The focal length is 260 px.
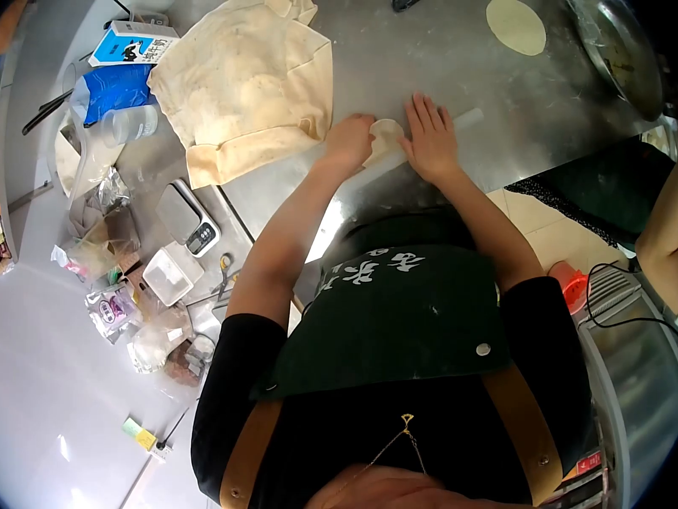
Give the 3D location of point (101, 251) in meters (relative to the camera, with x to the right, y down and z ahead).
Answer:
(-0.708, -0.011, 0.537)

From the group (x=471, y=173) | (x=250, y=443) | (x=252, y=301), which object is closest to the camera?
(x=250, y=443)

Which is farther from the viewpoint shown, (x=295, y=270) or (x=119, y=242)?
(x=119, y=242)

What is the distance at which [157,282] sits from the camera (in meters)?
0.72

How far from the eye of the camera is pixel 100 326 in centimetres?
59.5

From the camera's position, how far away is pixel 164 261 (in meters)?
0.72

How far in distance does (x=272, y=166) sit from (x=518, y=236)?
0.49 m

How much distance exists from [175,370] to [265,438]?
913 mm

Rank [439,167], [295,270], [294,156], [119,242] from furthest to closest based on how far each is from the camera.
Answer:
[119,242], [294,156], [439,167], [295,270]

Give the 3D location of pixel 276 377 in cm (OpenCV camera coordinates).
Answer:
(-5.6, 11.3, 21.6)

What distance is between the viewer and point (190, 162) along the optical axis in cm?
50.6

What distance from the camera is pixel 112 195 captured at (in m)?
0.59

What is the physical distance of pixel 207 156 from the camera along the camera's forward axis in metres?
0.51

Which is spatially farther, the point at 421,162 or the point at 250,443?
the point at 421,162

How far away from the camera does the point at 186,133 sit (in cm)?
49.2

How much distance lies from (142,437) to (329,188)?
114.2cm

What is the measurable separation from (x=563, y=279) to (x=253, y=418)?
1.71 metres

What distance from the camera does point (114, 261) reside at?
0.60m

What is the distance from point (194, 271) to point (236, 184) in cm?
29.3

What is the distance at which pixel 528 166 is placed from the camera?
1.294 feet

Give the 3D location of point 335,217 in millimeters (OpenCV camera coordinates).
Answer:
(-6, -78, 551)

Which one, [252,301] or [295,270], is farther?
[295,270]

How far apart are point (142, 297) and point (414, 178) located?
91.2 centimetres
